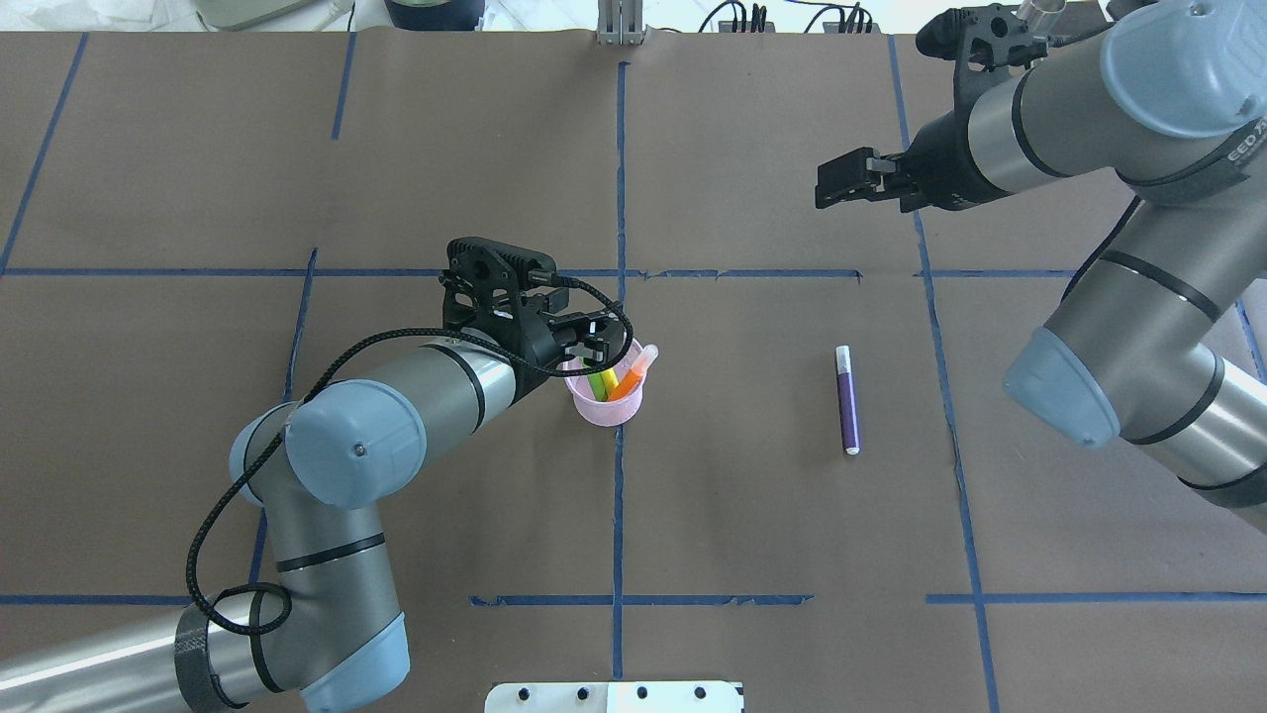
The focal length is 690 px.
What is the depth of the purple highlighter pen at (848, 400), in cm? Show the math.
Physical size ≈ 13.6 cm
Opposite edges: (843, 344), (853, 455)
Size in the image = √((853 - 843)² + (455 - 344)²) = 111 px
Distance from the camera = focal length × physical size / size in the image = 690 × 13.6 / 111 = 84.5 cm
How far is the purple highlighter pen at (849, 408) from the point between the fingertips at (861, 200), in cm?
27.6
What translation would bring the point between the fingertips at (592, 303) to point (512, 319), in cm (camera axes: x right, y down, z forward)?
-5.0, 2.5, -17.3
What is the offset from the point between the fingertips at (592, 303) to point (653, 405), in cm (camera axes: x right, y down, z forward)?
6.5, 11.2, 13.5
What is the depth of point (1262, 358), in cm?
86.2
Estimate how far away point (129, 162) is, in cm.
94.4
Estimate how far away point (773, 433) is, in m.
0.825
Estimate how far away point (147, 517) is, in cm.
77.8
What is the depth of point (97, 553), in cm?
76.5
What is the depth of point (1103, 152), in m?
0.405
